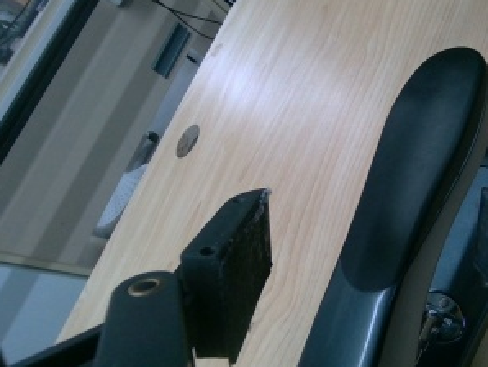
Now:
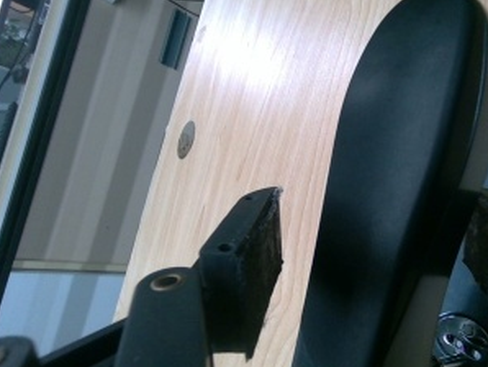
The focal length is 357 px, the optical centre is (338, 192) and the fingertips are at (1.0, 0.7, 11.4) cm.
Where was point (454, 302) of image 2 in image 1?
[435, 282]
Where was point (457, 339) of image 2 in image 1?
[434, 310]
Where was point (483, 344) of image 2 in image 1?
[455, 314]
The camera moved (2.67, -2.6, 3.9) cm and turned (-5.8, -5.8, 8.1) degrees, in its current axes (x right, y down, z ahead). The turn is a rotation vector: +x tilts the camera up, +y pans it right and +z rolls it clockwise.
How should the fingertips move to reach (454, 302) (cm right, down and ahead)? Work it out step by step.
Match in image 1: (435, 282)
Lens distortion: small
With the camera's turn undone = (435, 282) rotated by (5.8, 5.8, -8.1) degrees = (482, 230)
Parallax in y = 230 - 302 = -72 px
Pixels from centre = 230 - 192 = 38 px
Depth = (focal length × move down - pixels from centre × move ahead) / parallax = (357 × (-2.6) - 38 × 3.9) / (-72) = (-928.2 - 148.2) / (-72) = -1076.4 / (-72) = 15.0 cm
Right of the camera = (x - centre x) × depth / focal length = (454 - 338) × 15.0 / 357 = 4.9 cm
Down from the camera = (y - centre y) × depth / focal length = (302 - 192) × 15.0 / 357 = 4.6 cm
From the fingertips = (right, down, depth) - fingertips = (4.9, 4.6, 15.0) - (1.0, 0.7, 11.4) = (3.9, 3.9, 3.6) cm
Would the fingertips close on that exact spot? no
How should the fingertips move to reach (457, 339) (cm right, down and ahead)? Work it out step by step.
Match in image 1: (434, 310)
Lens distortion: small
With the camera's turn undone = (434, 310) rotated by (5.8, 5.8, -8.1) degrees = (484, 257)
Parallax in y = 257 - 339 = -82 px
Pixels from centre = 257 - 192 = 65 px
Depth = (focal length × move down - pixels from centre × move ahead) / parallax = (357 × (-2.6) - 65 × 3.9) / (-82) = (-928.2 - 253.5) / (-82) = -1181.7 / (-82) = 14.4 cm
Right of the camera = (x - centre x) × depth / focal length = (457 - 338) × 14.4 / 357 = 4.8 cm
Down from the camera = (y - centre y) × depth / focal length = (339 - 192) × 14.4 / 357 = 5.9 cm
From the fingertips = (right, down, depth) - fingertips = (4.8, 5.9, 14.4) - (1.0, 0.7, 11.4) = (3.8, 5.2, 3.0) cm
Would the fingertips close on that exact spot? no
